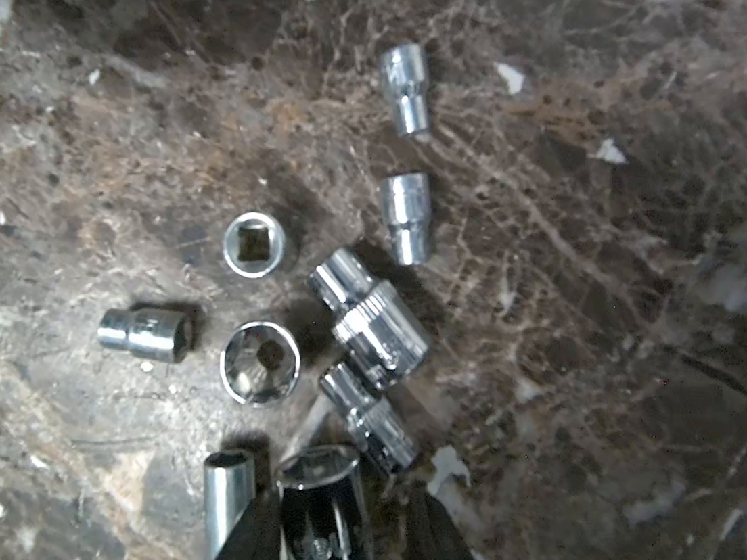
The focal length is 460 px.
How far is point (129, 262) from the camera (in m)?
0.114
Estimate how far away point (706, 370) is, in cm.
10.5
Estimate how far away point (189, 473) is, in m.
0.112
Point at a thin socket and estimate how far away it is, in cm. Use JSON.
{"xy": [147, 332], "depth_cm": 10.3}
